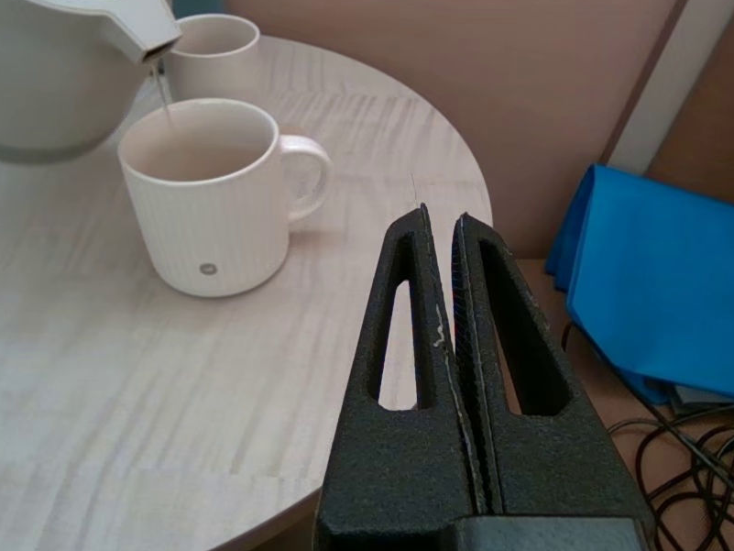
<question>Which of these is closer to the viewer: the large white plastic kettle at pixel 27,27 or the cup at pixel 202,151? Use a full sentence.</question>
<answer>Of the large white plastic kettle at pixel 27,27 and the cup at pixel 202,151, the shallower in depth is the large white plastic kettle.</answer>
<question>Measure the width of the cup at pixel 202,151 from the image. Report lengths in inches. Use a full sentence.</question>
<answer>The cup at pixel 202,151 has a width of 4.9in.</answer>
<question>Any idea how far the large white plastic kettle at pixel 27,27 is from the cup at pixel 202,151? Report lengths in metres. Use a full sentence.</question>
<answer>Between the large white plastic kettle at pixel 27,27 and the cup at pixel 202,151, the distance is 0.140m.</answer>
